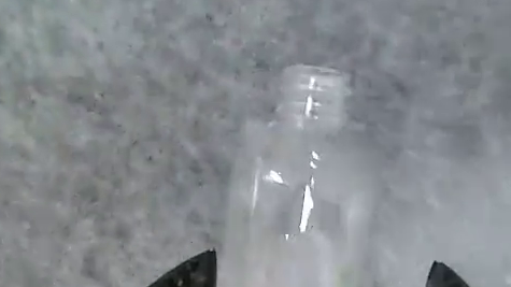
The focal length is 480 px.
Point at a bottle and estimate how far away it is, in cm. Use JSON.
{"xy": [294, 250], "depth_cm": 17.5}
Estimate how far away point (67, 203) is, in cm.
16.0
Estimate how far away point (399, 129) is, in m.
0.17
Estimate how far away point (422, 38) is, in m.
0.15
